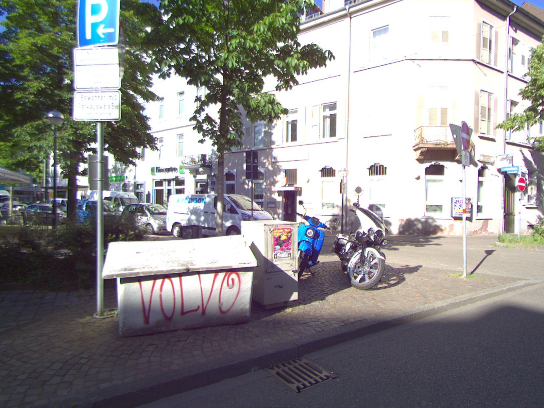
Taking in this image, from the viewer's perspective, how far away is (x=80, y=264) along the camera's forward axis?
18.4ft

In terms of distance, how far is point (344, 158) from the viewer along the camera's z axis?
20.7 meters

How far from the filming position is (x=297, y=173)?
75.1 feet

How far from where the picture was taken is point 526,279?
6809 mm

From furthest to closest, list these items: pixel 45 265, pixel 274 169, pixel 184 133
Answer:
pixel 184 133 → pixel 274 169 → pixel 45 265

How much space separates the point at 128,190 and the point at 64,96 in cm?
2702

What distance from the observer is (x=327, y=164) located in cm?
2156

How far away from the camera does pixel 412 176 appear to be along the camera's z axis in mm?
18746

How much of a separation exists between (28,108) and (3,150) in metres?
9.87

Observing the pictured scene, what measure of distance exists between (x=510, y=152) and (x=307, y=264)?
2084 cm

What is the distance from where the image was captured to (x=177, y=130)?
30685 millimetres

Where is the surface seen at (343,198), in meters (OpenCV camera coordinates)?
(4.46, -0.34, 20.75)

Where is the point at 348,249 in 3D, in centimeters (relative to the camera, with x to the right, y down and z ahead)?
(156, 90, 681)

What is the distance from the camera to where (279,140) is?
77.8 feet

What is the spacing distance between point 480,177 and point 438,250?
11.5 metres

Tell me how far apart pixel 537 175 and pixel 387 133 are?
12.6 meters

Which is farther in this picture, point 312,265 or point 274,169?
point 274,169

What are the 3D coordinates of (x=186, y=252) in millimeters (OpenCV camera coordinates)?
(-956, 529, 3783)

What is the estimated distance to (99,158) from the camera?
38.6 m

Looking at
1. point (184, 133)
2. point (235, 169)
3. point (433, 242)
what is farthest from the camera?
point (184, 133)

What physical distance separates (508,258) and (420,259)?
2776 mm

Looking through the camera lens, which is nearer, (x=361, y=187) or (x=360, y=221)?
(x=360, y=221)

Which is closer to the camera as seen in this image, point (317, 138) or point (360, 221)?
point (360, 221)
